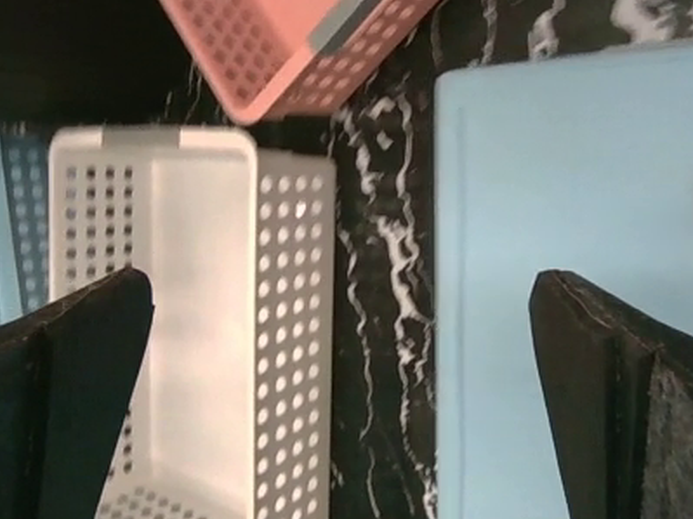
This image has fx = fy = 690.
further back: the surface at column 539, row 45 or the surface at column 28, row 377 = The surface at column 539, row 45.
the surface at column 667, row 459 distance from lens = 8.5 centimetres.
the surface at column 372, row 205 camera range = 42.6 centimetres.
the surface at column 28, row 377 / the surface at column 372, row 205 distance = 33.9 centimetres.
distance camera to the surface at column 311, row 111 = 41.6 centimetres.
the surface at column 332, row 361-the surface at column 525, row 313 closer to camera = The surface at column 525, row 313.
